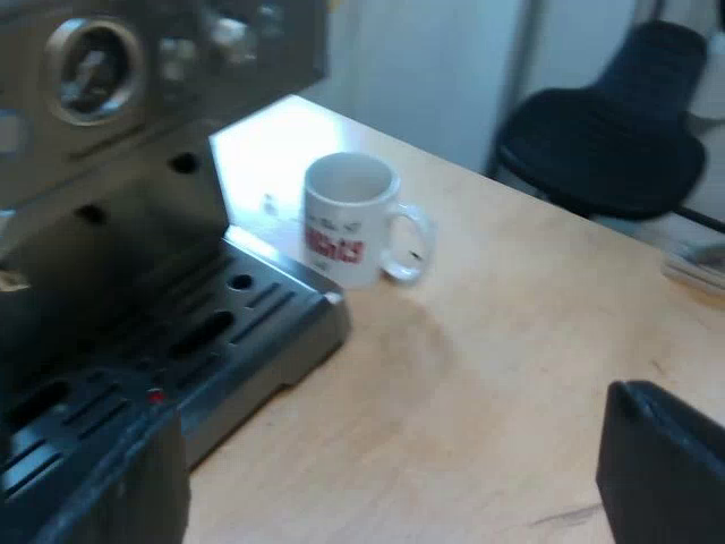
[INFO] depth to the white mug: 53.8 centimeters
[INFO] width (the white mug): 10.1 centimeters
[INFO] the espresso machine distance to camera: 47.8 centimeters
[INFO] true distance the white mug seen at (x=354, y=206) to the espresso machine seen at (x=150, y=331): 17.9 centimeters
